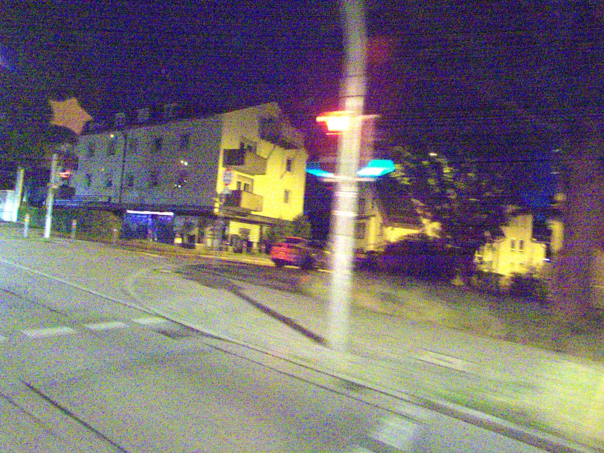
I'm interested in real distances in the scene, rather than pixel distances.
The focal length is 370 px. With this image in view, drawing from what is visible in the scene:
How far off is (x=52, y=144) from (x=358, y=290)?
629 inches

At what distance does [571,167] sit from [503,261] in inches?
1446

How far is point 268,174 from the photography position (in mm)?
29965

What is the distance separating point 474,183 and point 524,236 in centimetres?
2720

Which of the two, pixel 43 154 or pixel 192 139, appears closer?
pixel 43 154

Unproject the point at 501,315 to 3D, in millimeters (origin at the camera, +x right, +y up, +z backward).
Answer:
(4446, -1918, -8172)

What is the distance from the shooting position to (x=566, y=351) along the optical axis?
625cm

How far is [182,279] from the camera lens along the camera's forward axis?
9264mm

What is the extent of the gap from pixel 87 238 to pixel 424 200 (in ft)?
57.0

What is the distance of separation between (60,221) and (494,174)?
23.0 meters

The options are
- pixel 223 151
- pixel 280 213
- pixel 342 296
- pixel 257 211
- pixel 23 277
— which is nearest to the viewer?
pixel 342 296

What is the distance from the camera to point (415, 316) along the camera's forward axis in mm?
7721

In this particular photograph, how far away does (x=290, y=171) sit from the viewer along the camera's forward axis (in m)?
33.1

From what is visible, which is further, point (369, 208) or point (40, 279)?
point (369, 208)

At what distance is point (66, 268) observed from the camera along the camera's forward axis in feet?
30.1

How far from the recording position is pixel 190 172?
26.9 metres

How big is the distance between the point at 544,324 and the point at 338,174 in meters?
5.92

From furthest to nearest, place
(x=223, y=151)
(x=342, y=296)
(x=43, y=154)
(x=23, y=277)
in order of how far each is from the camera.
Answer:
(x=223, y=151)
(x=43, y=154)
(x=23, y=277)
(x=342, y=296)

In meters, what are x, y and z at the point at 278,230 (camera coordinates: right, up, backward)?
(-1.70, -0.29, -26.57)

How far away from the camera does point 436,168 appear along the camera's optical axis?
57.7 feet

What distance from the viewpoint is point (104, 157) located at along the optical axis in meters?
33.0

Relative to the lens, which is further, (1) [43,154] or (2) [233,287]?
(1) [43,154]

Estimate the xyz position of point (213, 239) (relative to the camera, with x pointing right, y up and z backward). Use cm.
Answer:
(-624, -86, -2631)
